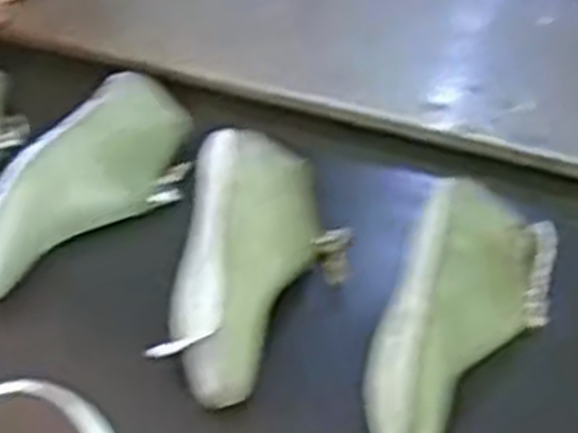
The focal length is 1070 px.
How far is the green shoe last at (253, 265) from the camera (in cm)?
85.0
